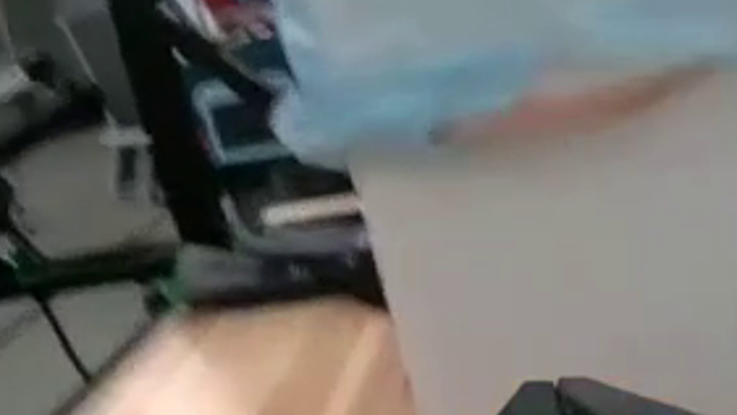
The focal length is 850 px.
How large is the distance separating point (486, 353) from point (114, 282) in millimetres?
595

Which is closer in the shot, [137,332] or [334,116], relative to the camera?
[334,116]

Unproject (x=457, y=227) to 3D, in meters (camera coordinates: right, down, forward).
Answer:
(0.033, 0.007, 0.311)

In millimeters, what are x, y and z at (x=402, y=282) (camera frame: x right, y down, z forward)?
(14, 30, 332)

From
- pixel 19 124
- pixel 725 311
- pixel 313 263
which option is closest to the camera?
pixel 725 311

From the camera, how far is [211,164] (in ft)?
2.614

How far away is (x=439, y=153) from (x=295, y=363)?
32.0cm

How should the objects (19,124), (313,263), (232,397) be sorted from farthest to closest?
(19,124) > (313,263) > (232,397)

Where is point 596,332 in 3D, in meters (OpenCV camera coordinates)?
(0.087, 0.047, 0.313)

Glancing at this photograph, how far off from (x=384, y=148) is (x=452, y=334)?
0.271ft

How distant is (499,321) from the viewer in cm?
32.3

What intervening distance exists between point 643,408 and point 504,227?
0.218 meters

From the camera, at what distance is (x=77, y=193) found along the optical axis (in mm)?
3842

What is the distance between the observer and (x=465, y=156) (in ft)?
0.970

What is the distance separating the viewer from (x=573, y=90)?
0.268 meters

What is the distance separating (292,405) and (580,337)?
254 mm

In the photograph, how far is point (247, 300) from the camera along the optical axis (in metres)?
0.706

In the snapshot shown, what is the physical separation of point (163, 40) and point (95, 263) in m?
0.247

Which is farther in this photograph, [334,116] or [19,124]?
[19,124]

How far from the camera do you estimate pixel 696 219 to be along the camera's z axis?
288 millimetres

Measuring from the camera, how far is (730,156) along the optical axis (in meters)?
0.277

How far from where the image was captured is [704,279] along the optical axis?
11.69 inches

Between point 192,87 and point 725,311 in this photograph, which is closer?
point 725,311
